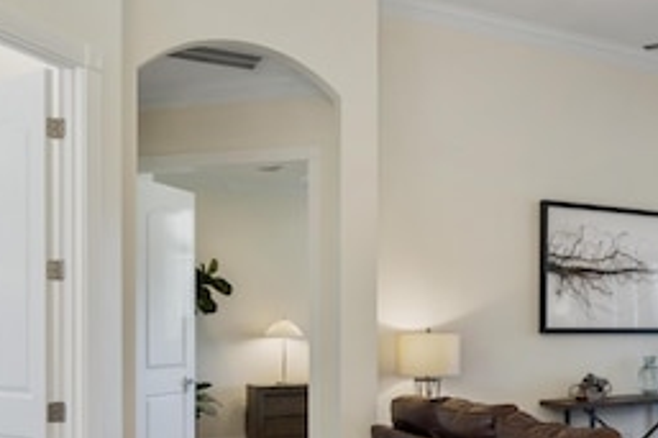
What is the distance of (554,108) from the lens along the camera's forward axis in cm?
605

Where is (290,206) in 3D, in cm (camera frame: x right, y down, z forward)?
(-38, -12, 982)

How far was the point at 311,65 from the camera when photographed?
5.04 metres

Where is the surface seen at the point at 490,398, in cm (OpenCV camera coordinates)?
(113, 126, 552)

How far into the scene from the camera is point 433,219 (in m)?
5.54

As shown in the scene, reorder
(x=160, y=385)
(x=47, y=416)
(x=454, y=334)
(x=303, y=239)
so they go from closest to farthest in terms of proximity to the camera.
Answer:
(x=47, y=416) < (x=454, y=334) < (x=160, y=385) < (x=303, y=239)

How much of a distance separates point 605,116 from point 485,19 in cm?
125

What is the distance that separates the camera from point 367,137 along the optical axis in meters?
5.10

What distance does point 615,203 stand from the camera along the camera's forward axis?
614cm

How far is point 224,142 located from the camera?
5.80 metres

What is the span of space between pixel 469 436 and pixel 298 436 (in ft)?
17.5

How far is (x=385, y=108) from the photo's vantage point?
555 cm

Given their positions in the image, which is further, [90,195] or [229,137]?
[229,137]

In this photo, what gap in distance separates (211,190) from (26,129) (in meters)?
5.59

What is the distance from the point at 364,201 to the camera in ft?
16.6

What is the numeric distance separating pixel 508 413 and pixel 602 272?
2721mm

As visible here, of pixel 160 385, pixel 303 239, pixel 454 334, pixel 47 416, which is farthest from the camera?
pixel 303 239

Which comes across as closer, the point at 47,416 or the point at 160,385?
the point at 47,416

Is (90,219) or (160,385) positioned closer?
(90,219)

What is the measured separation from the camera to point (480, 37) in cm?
589

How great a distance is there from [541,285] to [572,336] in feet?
1.56

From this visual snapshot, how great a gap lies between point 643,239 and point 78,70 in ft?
13.8

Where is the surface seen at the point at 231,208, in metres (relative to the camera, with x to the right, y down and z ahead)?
(-1.01, -0.07, 9.63)
